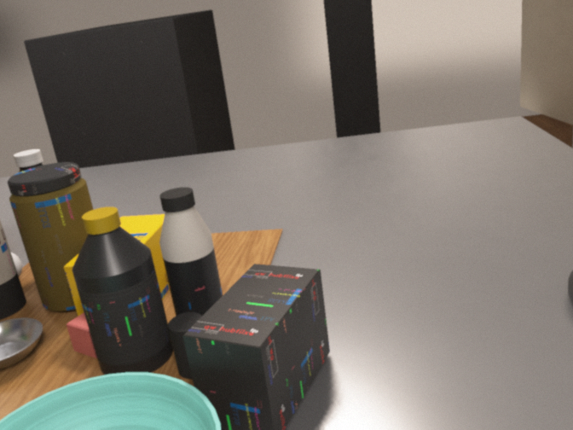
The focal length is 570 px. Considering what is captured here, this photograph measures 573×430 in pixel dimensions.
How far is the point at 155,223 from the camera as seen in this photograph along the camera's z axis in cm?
64.3

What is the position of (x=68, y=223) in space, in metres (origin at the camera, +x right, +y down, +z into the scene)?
(-0.229, 0.009, 0.595)

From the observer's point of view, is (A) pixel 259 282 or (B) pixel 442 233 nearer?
(A) pixel 259 282

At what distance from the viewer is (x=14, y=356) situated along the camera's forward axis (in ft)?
1.72

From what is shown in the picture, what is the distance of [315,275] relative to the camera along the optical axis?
1.527 feet

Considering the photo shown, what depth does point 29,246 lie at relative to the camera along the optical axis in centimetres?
60.1

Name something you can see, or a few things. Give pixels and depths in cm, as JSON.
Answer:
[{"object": "jar", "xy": [51, 225], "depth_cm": 58.8}, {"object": "bottle", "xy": [188, 253], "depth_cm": 50.8}]

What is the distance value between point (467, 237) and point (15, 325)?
1.685 feet

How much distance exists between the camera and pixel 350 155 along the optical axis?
3.526ft

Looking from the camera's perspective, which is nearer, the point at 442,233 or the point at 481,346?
the point at 481,346

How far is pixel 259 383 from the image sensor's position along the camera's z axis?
392 millimetres

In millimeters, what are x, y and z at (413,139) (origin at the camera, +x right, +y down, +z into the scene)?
(244, -146, 1123)

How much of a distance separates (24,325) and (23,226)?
0.10m

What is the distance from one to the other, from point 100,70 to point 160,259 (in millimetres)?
1543

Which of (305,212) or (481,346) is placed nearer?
(481,346)

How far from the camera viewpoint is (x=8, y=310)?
0.64 meters

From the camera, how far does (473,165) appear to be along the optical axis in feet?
3.05

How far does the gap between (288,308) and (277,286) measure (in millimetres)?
37
